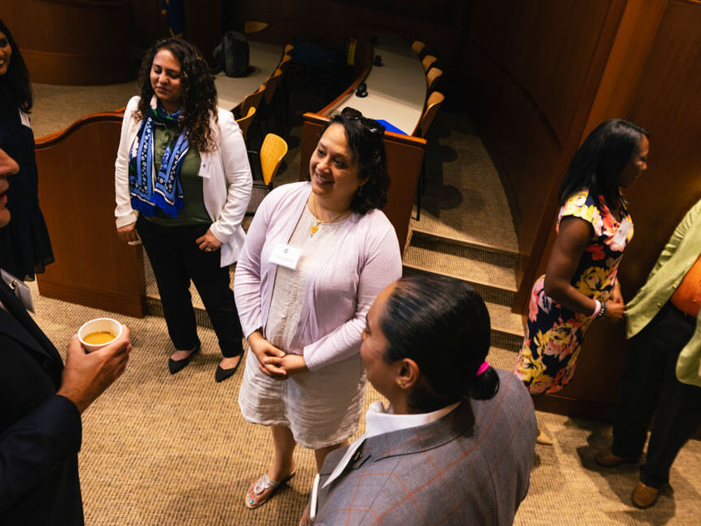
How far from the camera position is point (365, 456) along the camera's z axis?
888mm

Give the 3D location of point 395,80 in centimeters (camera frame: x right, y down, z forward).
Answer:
(45, -177, 481)

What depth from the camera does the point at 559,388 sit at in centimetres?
224

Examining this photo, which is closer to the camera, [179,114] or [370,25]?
[179,114]

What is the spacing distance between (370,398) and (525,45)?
3594mm

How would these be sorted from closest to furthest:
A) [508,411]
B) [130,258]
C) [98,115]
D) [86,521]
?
1. [508,411]
2. [86,521]
3. [98,115]
4. [130,258]

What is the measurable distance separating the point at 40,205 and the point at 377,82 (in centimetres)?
300

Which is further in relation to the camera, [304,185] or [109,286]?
[109,286]

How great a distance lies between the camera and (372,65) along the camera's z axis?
5.10m

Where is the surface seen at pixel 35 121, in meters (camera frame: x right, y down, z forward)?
(-3.22, -1.45, 5.36)

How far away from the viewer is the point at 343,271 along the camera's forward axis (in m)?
1.46

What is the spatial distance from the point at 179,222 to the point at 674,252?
2.23 metres

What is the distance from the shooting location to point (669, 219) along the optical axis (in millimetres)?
2251

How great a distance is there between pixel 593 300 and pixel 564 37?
2.41 meters

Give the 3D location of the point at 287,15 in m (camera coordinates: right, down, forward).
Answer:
(-0.94, -3.75, 7.64)

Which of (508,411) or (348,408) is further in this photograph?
(348,408)

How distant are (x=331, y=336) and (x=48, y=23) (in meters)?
6.65

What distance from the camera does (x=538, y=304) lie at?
212 cm

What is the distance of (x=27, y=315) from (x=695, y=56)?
8.20 feet

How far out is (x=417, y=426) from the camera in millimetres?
873

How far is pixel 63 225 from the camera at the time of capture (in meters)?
2.86

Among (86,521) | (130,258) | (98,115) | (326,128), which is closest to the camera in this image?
(326,128)

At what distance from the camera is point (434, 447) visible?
2.75 feet
